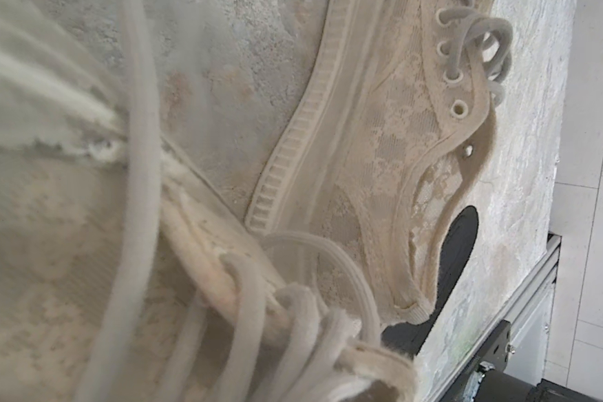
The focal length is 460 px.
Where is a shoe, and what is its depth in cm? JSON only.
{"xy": [383, 151], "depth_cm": 19.1}
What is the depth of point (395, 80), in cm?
19.7
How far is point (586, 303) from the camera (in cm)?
73.3
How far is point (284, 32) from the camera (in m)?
0.21
